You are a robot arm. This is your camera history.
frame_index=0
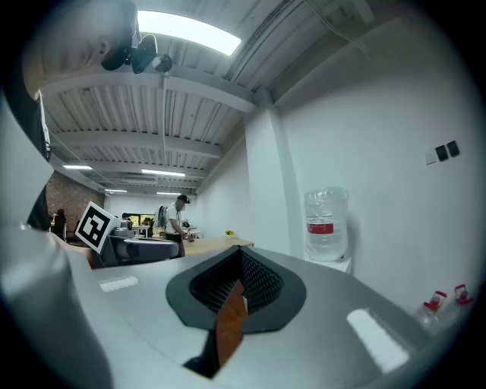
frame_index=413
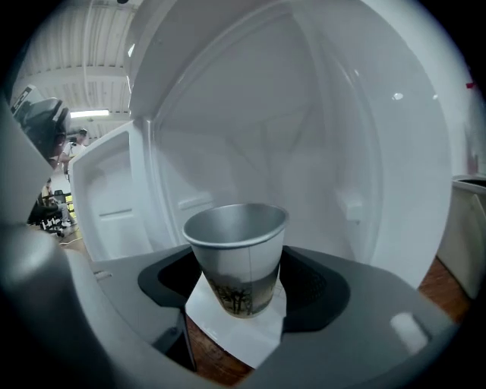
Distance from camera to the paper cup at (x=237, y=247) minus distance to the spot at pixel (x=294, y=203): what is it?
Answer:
About -0.15 metres
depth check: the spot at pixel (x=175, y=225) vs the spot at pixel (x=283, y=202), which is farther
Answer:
The spot at pixel (x=283, y=202)
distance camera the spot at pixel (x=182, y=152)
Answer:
About 0.20 metres
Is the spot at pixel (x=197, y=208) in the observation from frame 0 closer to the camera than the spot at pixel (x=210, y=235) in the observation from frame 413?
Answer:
No
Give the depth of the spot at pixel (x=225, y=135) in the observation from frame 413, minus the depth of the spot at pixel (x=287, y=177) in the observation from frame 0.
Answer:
-0.81 metres
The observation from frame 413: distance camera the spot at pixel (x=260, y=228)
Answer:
About 0.09 metres
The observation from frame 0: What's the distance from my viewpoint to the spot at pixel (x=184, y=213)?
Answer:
About 4.39 metres
